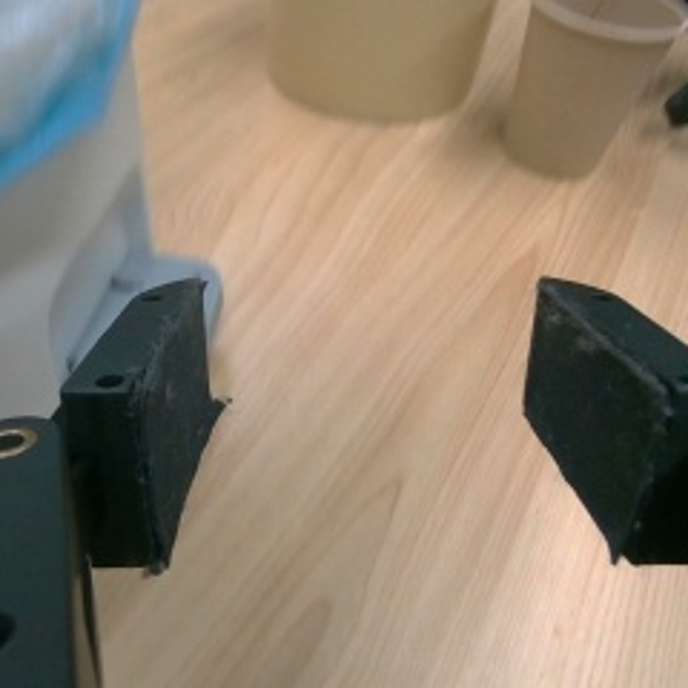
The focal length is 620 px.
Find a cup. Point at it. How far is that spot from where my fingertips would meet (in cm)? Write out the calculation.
Where the fingertips would meet: pixel (382, 355), depth ≈ 11.2 cm
Cup: pixel (597, 41), depth ≈ 27.8 cm
Ahead = object depth − fingertip depth = 27.8 − 11.2 = 16.6 cm
Right of the fingertips ≈ 11.2 cm
Down from the fingertips ≈ -13.8 cm
Straight-line distance = √(ahead² + right² + down²) = √(16.6² + 11.2² + (-13.8)²) = 24.3 cm
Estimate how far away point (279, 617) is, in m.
0.182
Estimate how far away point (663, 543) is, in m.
0.081
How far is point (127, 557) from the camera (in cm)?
8.2
